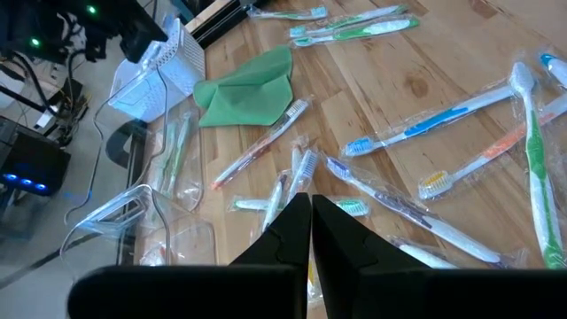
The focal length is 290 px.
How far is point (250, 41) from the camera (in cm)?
56.6
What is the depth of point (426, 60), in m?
0.330
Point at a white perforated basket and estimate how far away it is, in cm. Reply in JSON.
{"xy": [175, 56], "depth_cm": 50.9}
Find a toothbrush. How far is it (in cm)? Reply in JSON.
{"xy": [546, 222], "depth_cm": 20.7}
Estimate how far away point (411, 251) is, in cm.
24.3
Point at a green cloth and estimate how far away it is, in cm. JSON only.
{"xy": [246, 97], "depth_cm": 44.8}
